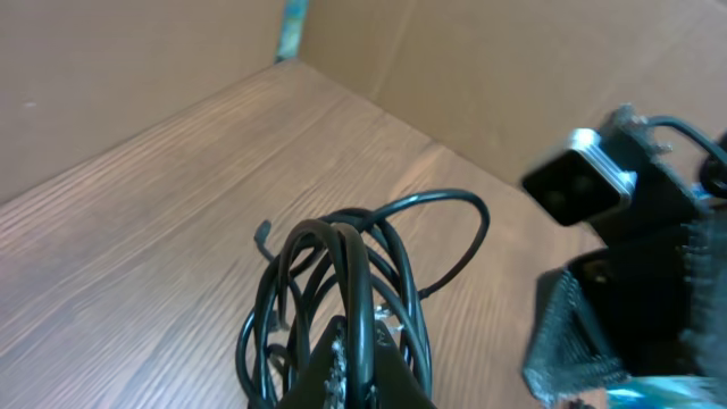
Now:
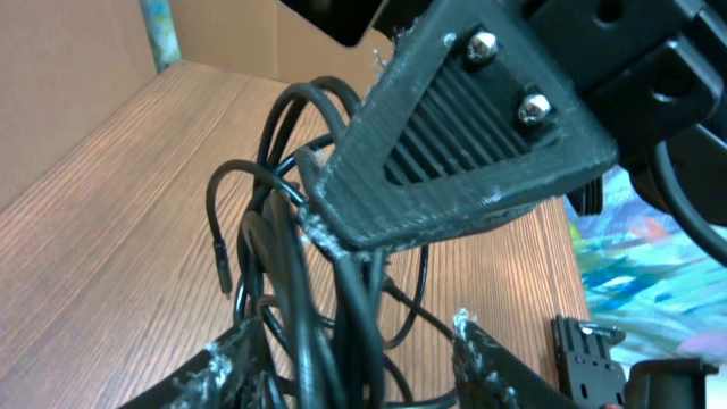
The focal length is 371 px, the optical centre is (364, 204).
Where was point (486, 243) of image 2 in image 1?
[525, 309]
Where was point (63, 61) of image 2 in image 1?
[216, 34]
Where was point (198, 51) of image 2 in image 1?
[312, 53]
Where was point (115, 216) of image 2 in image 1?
[213, 175]
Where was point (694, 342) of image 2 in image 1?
out of view
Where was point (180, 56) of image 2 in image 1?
[295, 54]
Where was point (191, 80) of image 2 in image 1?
[299, 78]
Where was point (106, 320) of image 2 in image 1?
[188, 263]
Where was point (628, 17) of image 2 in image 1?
moved
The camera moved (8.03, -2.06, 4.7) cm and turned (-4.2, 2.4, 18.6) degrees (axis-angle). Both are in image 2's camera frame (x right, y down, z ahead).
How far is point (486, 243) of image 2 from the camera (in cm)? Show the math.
Match in image 1: (525, 309)
Lens distortion: small
With the camera's turn undone = (525, 309) rotated by (4.2, -2.4, -18.6) degrees = (525, 227)
Shift in x = 525 - 486 = 39 px
Pixels from centre = 525 - 364 = 161 px
Depth = (focal length × move right - pixels from centre × move ahead) / shift = (371 × 8.03 - 161 × 4.7) / 39 = (2979.13 - 756.7) / 39 = 2222.43 / 39 = 57.0 cm
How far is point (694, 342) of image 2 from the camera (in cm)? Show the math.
Match in image 1: out of view, so can't triangulate
Depth ≈ 117.5 cm
